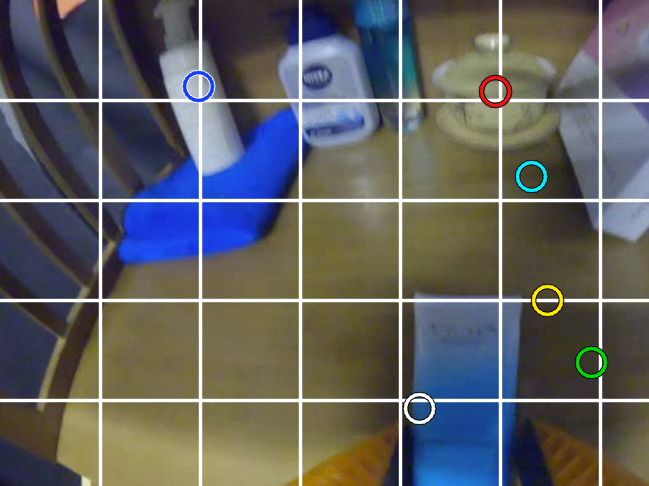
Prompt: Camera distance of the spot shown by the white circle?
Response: 122 millimeters

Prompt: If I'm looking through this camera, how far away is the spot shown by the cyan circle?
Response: 227 millimeters

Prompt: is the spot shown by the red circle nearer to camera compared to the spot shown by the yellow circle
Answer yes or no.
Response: no

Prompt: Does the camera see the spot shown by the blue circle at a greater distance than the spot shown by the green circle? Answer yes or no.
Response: yes

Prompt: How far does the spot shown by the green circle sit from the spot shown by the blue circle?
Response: 342 millimeters

